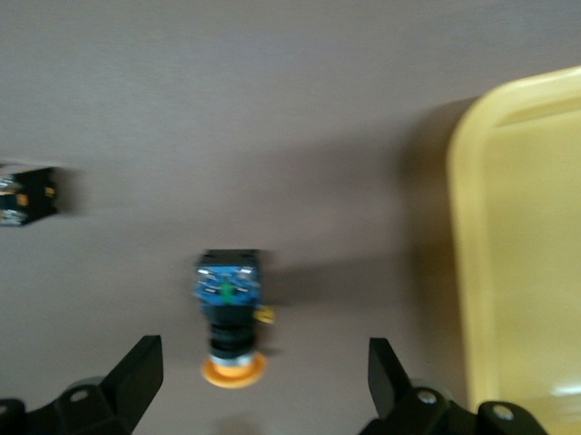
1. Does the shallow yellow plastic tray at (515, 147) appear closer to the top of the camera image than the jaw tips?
Yes.
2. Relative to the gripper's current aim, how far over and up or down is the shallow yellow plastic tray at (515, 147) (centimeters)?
Right: 14.1 cm, up: 9.6 cm.
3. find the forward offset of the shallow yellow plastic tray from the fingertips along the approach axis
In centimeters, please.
Roughly 4.9 cm.
